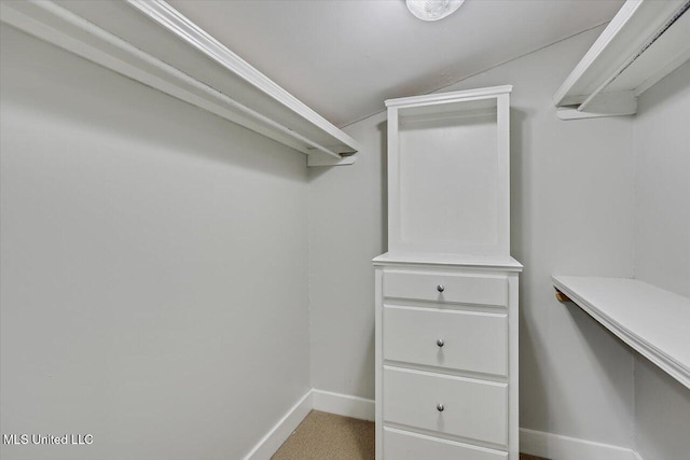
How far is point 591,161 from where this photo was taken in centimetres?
149

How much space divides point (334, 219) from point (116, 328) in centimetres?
128

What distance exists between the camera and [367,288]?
1878mm

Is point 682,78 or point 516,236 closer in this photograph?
point 682,78

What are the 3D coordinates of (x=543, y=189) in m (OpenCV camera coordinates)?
(1.04, -0.21, 1.57)

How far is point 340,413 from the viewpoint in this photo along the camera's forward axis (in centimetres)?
192

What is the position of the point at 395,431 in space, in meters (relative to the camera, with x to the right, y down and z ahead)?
(0.23, 0.93, 1.38)

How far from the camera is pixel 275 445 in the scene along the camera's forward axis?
1.58 m

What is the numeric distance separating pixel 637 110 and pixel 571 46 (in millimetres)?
446

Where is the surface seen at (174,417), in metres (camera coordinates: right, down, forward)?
(-0.59, 0.65, 1.04)

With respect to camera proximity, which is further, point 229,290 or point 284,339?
point 284,339

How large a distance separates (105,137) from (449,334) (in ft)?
4.69

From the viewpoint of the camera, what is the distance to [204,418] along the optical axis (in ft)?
3.79

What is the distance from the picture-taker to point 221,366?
1.25 m

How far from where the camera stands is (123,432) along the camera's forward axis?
34.4 inches

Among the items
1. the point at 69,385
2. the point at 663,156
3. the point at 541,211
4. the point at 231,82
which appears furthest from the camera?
the point at 541,211

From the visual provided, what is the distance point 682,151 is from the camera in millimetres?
1118

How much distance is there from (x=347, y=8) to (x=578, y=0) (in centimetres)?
99

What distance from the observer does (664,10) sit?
0.83 metres

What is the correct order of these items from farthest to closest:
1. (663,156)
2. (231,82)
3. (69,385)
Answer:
(663,156), (231,82), (69,385)

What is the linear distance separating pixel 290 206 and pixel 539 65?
1.54 meters

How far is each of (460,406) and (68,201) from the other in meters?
1.57

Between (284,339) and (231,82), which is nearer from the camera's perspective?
(231,82)
